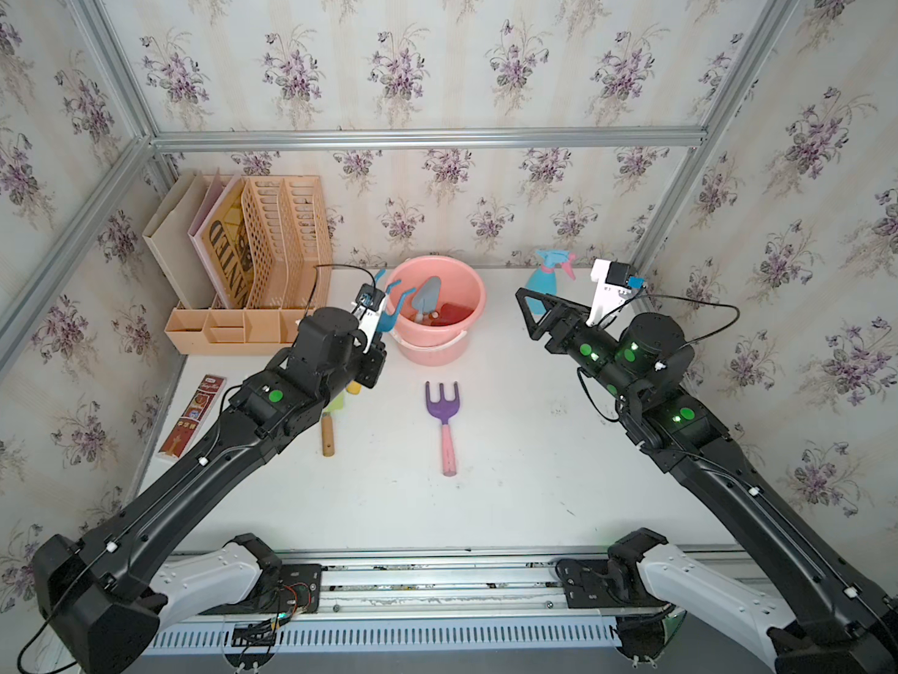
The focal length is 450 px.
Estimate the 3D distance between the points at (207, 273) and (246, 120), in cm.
33.9
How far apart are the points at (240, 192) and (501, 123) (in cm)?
59.8
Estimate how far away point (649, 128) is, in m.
0.980
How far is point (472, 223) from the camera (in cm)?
117.9
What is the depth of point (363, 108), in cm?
95.0
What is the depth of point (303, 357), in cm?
52.5
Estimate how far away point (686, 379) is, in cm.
107.2
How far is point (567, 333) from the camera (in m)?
0.587
